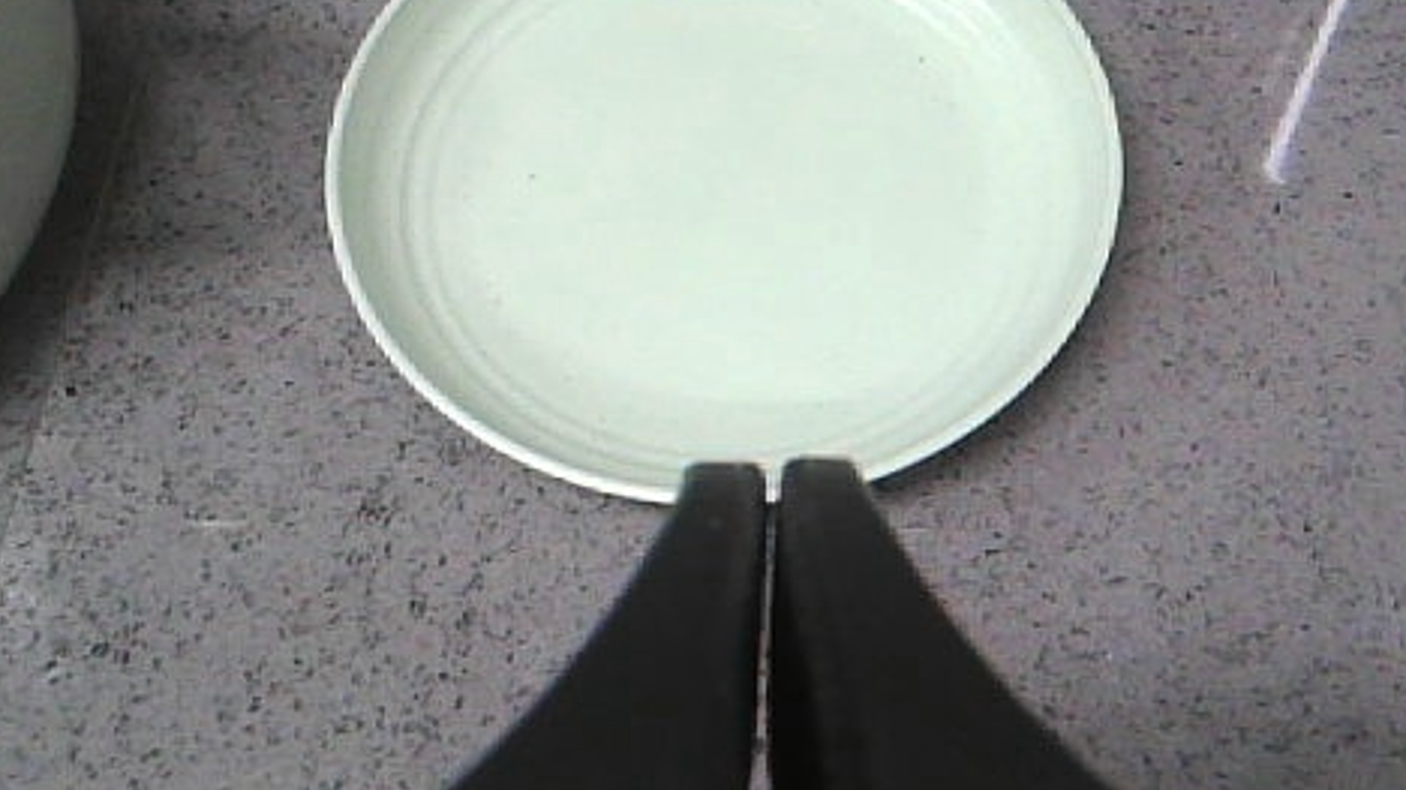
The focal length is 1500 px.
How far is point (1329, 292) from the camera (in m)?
0.38
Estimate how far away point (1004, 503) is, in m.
0.35
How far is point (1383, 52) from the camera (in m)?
0.42
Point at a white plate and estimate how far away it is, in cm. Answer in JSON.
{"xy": [725, 154], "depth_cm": 39.0}
